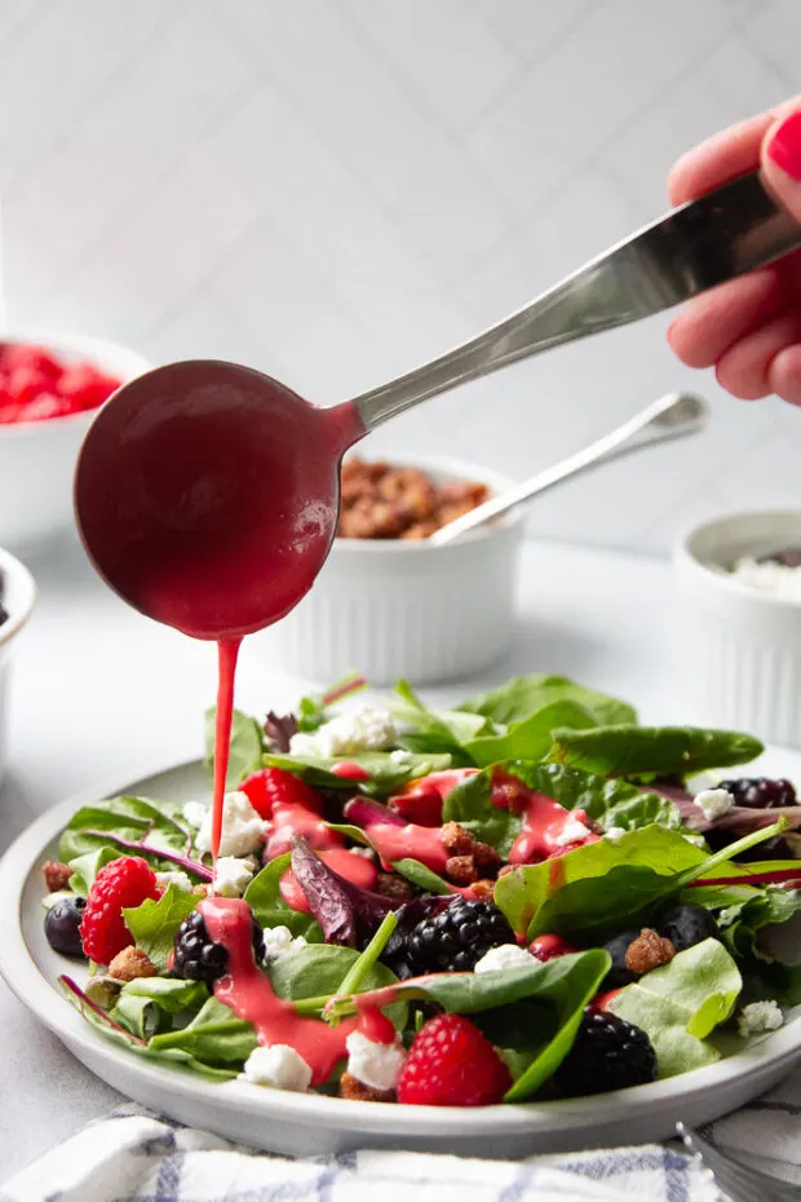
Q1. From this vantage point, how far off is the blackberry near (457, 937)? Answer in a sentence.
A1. The depth of the blackberry near (457, 937) is 53.8 cm.

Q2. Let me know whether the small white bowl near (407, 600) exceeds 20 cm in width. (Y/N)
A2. N.

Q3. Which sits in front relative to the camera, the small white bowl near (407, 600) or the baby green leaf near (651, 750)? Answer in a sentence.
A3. Weighing the small white bowl near (407, 600) against the baby green leaf near (651, 750) for camera distance, the nearer is the baby green leaf.

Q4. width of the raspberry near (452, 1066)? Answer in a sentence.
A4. The width across the raspberry near (452, 1066) works out to 2.2 cm.

